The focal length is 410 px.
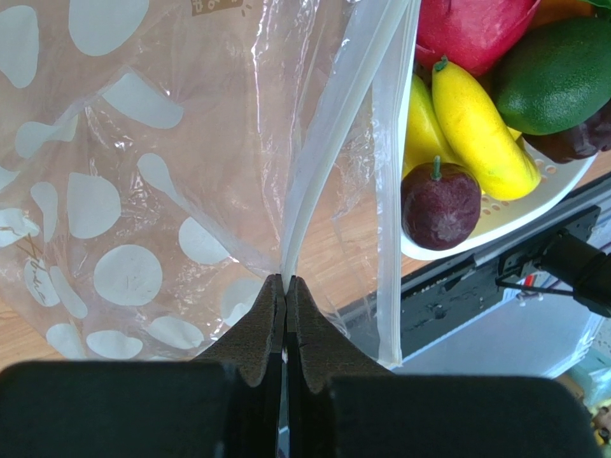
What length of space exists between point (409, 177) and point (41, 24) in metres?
0.228

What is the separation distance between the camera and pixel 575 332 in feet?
2.973

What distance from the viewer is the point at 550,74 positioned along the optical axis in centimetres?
24.6

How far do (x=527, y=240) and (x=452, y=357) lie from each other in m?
0.215

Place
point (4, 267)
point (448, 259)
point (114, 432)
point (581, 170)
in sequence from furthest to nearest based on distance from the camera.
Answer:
point (448, 259)
point (581, 170)
point (4, 267)
point (114, 432)

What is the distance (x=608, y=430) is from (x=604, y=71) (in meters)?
4.182

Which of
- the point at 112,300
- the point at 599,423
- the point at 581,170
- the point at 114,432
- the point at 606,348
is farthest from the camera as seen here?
the point at 599,423

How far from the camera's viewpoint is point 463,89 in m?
0.252

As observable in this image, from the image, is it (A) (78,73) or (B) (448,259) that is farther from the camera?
(B) (448,259)

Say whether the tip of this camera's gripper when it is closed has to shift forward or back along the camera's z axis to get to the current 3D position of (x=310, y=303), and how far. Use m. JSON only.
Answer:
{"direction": "back", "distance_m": 0.034}

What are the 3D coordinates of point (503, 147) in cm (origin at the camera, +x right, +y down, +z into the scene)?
(12.7, -5.2, 27.1)

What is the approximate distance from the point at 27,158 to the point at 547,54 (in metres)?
0.307

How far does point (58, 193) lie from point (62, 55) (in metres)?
0.080

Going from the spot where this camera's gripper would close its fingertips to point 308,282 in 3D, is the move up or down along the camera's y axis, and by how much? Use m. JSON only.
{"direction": "down", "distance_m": 0.032}

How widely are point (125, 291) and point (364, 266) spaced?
0.799 feet

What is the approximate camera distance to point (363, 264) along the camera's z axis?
1.427 ft

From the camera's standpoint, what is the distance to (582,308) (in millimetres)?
845

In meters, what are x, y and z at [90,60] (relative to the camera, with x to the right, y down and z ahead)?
(-0.118, -0.093, 0.221)

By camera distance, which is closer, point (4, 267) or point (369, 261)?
point (4, 267)

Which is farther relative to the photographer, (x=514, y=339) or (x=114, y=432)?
(x=514, y=339)

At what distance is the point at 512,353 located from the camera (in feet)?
2.555

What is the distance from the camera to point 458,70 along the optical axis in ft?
0.827

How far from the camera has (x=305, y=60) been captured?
266mm

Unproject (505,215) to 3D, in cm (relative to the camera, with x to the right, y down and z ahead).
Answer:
(17.5, -1.1, 36.9)

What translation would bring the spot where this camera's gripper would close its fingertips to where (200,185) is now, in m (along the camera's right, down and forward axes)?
(-0.065, -0.050, 0.132)

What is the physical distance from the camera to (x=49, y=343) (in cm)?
27.9

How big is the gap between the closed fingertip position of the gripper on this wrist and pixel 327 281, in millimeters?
276
